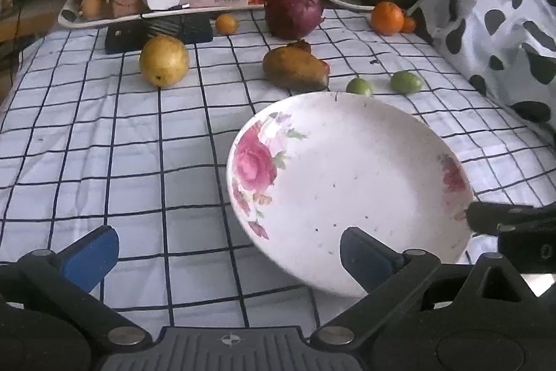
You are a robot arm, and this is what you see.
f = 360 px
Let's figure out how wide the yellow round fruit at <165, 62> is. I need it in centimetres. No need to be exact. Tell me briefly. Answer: The yellow round fruit at <165, 62>: about 5 cm.
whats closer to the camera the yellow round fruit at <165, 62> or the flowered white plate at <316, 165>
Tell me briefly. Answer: The flowered white plate, I think.
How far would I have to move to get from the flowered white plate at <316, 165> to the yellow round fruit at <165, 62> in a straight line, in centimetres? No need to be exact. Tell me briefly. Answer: Close to 18 cm.
